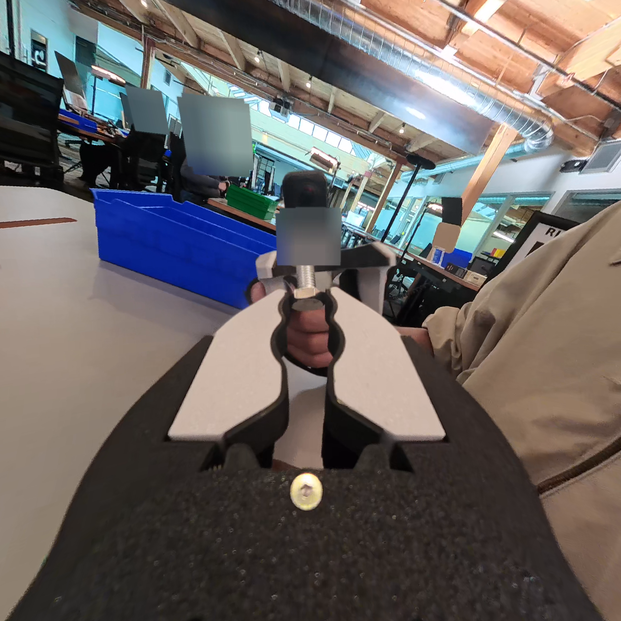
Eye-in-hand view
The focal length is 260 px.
Question: Give an estimate of the distance between the surface at (492, 147) and the surface at (49, 95). Give it in meters. Reply in plain English.
Answer: ~4.6 m

Question: Give an estimate of the distance between the surface at (598, 76) and the surface at (512, 182). Give it in meters. Reply in plain English.
Answer: ~1.6 m

Question: Give an estimate of the distance between the surface at (387, 351) and the surface at (506, 322). Give it in meters. Reply in plain English.
Answer: ~0.4 m

Question: depth of the surface at (49, 95)
Give it in meters. Reply in plain English.
Answer: Looks like 1.9 m.

Question: i need the depth for the surface at (387, 351)
Give it in meters. Reply in plain English.
Answer: Roughly 0.1 m.

Question: How far away from the viewer does the surface at (492, 147) sit? Give it in meters. Reply in plain English.
Answer: 3.5 m or so.

